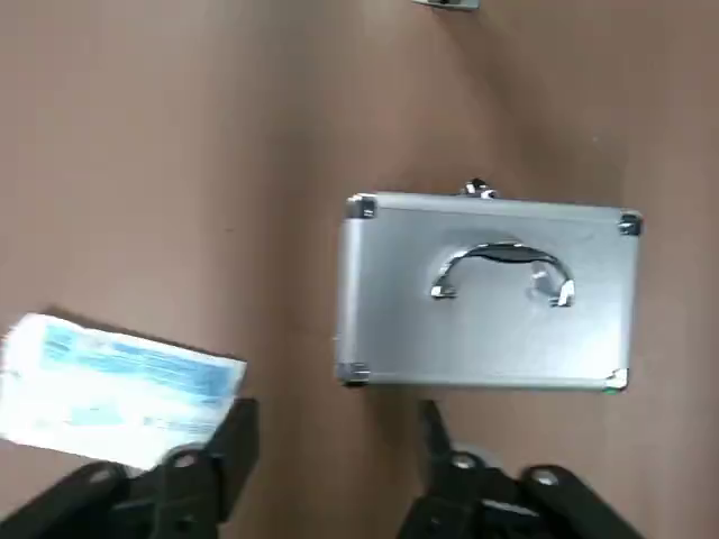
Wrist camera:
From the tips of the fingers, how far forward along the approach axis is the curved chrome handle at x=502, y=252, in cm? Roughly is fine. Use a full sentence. To be level with the curved chrome handle at x=502, y=252, the gripper must still advance 20 centimeters.
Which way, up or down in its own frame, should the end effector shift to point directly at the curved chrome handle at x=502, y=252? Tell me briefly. Shift up.
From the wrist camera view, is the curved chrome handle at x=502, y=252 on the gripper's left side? no
